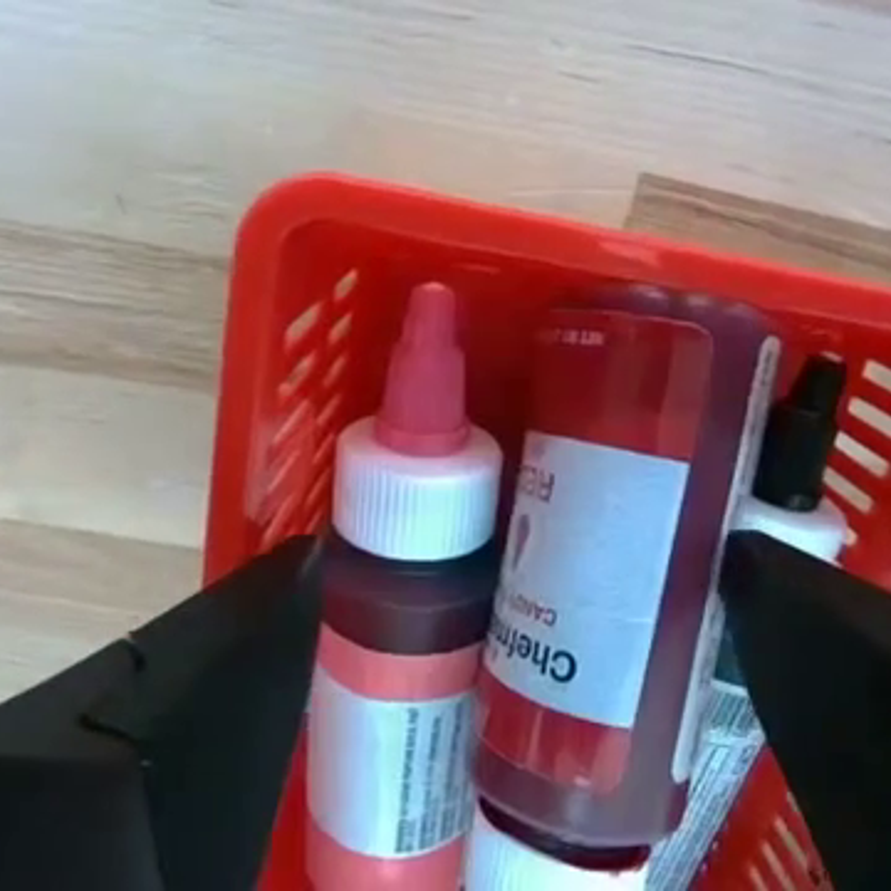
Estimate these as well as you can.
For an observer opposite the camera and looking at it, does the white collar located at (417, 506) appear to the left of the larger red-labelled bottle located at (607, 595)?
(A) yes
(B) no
B
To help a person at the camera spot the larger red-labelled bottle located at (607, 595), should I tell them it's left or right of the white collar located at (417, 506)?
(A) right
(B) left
A
